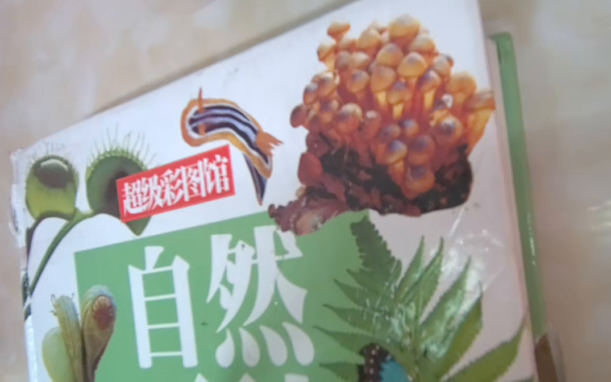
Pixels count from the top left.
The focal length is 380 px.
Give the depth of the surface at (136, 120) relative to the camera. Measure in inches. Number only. 5.6
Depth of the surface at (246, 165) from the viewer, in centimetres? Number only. 11.5
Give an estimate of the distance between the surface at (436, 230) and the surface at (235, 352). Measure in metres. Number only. 0.067
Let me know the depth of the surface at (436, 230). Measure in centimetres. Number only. 8.2
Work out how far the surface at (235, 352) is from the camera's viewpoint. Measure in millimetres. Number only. 111
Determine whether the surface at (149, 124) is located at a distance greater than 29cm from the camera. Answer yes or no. no
